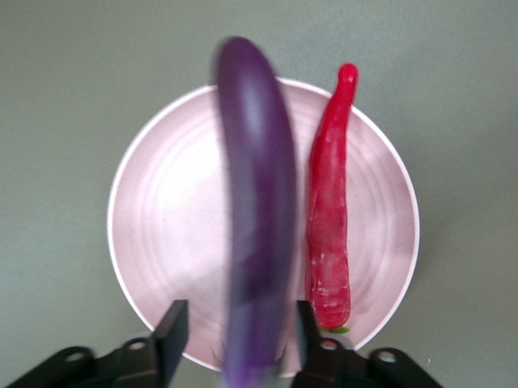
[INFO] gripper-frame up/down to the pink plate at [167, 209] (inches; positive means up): 1.9
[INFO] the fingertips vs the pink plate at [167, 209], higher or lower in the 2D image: lower
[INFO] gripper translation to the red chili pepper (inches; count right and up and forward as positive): 2.0, 0.1, 1.2
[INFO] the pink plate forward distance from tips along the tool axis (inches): 2.2
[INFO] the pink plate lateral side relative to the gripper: left
